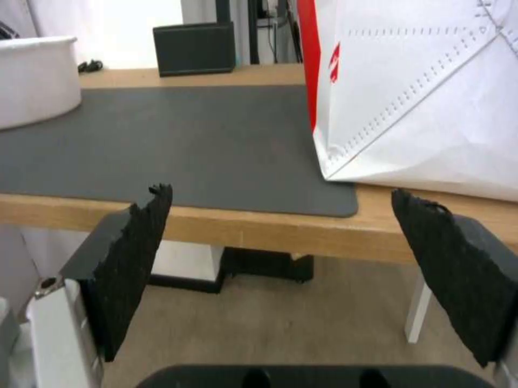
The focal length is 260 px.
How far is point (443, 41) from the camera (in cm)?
17.8
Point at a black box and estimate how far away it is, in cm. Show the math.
Position in the image: (189, 49)
Edges: (156, 51), (234, 46)
Apparent span = √((234 − 156)² + (51 − 46)²) = 78 px
Physical span ≈ 21.0 cm
Distance = focal length × physical span / apparent span = 260 × 21.0 / 78 = 70.0 cm
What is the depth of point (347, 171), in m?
0.231
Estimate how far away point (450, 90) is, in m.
0.184
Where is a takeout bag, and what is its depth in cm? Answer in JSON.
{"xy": [413, 80], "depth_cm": 19.1}
